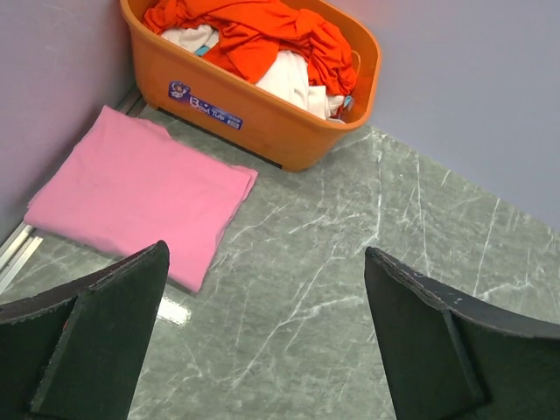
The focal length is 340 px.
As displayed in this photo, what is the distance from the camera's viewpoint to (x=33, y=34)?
342 mm

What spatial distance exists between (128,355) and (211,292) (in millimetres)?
389

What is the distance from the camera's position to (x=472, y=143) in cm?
73.2

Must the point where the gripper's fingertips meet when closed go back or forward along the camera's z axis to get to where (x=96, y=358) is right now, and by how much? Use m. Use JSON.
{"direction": "back", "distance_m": 0.057}

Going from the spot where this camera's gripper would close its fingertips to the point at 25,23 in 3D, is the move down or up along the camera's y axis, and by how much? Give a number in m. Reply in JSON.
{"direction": "up", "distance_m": 0.199}

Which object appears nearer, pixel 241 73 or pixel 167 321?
pixel 167 321

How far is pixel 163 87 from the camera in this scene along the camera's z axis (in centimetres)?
51.0

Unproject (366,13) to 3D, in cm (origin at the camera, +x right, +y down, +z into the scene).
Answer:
(15.4, -34.9, 59.6)

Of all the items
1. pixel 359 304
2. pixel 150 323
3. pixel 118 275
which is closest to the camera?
pixel 118 275

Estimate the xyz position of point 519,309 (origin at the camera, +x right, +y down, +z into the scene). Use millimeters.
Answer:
(493, 199, 693)

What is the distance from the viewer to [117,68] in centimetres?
53.5

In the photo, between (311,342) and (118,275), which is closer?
(118,275)

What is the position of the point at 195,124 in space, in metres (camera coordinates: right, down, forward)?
(-0.146, -0.153, 0.599)

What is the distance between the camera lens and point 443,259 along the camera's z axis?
2.215 feet

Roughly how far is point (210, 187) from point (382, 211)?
1.118 feet

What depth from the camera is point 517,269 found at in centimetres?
73.9

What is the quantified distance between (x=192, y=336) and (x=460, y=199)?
0.640 metres

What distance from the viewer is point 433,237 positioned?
2.264 feet

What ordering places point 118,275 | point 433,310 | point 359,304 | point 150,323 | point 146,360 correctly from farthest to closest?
point 359,304 > point 146,360 > point 150,323 > point 118,275 > point 433,310

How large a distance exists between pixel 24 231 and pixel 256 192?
1.099 feet

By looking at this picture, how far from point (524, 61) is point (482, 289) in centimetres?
42.4

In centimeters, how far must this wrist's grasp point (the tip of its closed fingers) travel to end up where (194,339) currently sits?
36.2

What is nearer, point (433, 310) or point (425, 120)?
point (433, 310)

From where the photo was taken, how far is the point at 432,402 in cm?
8.3

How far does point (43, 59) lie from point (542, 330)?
0.473 meters

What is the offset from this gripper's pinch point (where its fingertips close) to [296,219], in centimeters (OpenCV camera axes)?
(3.6, -0.6, 44.5)

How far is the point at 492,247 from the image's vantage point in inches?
29.18
